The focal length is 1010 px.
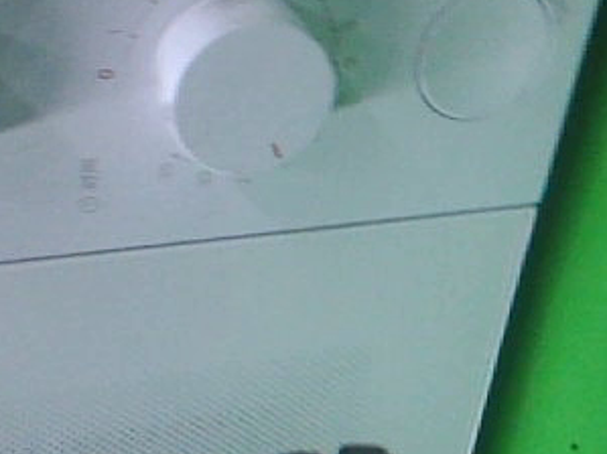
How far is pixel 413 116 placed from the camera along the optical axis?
0.242m

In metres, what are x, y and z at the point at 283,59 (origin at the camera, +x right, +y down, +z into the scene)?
(-0.004, -0.034, 0.207)

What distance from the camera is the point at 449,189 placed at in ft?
0.846

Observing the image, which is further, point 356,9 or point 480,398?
point 480,398

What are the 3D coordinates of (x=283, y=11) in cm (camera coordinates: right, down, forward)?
(-0.4, -4.5, 21.2)

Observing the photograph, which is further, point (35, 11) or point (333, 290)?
point (333, 290)

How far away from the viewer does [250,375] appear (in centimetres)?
27.5

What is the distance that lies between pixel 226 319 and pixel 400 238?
0.163 ft

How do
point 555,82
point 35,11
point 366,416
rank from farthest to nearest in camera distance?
1. point 366,416
2. point 555,82
3. point 35,11

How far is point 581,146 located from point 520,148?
0.025 meters

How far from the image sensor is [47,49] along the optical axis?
209 mm

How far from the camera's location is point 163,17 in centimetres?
21.2

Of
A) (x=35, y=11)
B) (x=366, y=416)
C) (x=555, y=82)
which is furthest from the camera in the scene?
(x=366, y=416)

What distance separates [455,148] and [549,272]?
0.062 metres

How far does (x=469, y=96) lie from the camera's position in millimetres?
243

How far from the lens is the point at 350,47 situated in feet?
0.748

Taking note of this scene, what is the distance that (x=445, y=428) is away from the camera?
30.9 centimetres

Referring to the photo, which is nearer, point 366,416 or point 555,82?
point 555,82

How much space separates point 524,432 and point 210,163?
153mm

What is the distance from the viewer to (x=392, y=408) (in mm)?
298

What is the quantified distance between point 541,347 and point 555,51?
9.6cm

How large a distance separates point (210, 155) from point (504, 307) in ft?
0.370

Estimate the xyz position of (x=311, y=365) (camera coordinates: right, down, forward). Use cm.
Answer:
(0.2, 3.8, 27.9)
